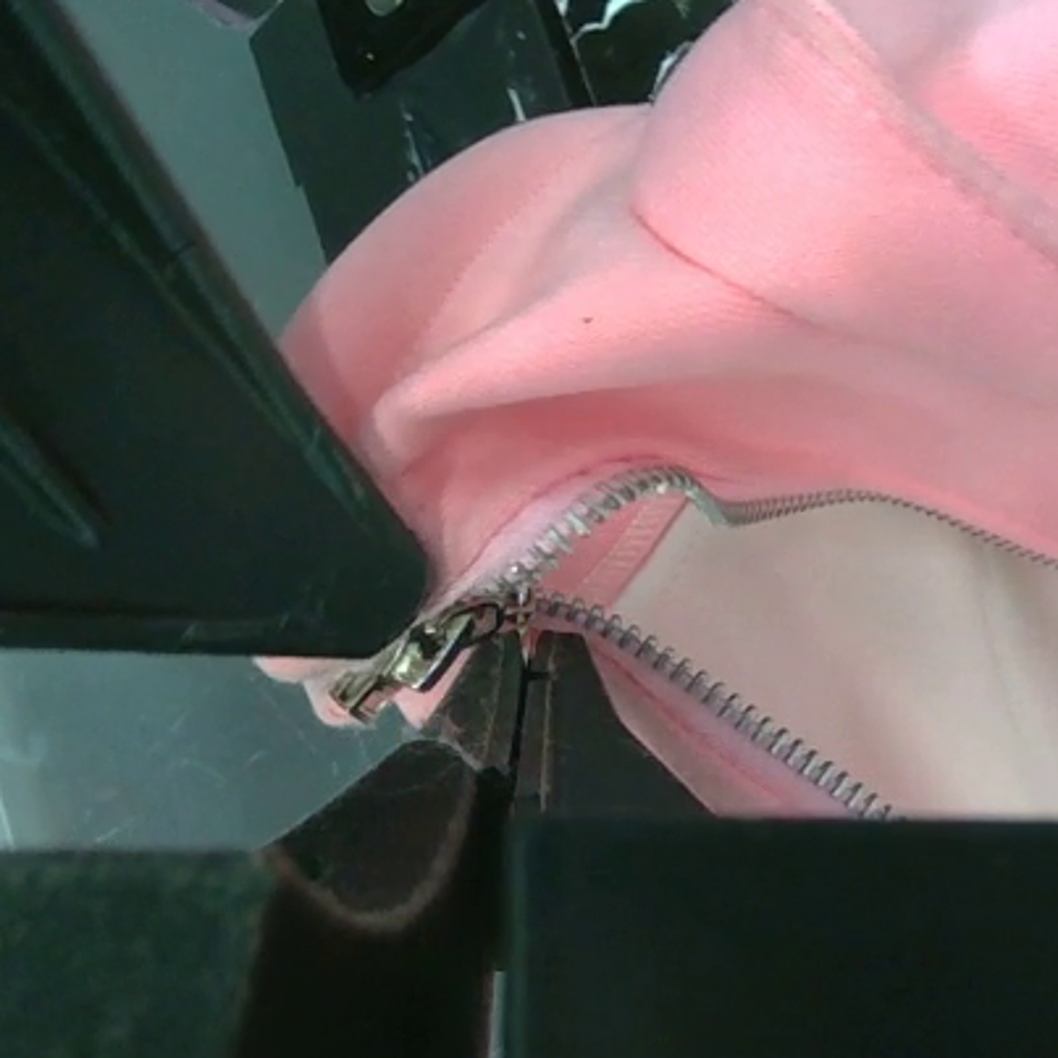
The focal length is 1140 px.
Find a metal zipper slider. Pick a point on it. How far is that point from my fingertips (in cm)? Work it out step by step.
Where the fingertips would meet: at (532, 656), depth ≈ 14.9 cm
Metal zipper slider: at (471, 620), depth ≈ 13.8 cm
Forward = object depth - fingertip depth = 13.8 - 14.9 = -1.1 cm
Right of the fingertips ≈ -0.7 cm
Down from the fingertips ≈ -0.5 cm
Straight-line distance = √(forward² + right² + down²) = √((-1.1)² + (-0.7)² + (-0.5)²) = 1.4 cm
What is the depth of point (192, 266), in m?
0.105
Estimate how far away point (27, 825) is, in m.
0.619
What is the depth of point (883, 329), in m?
0.135
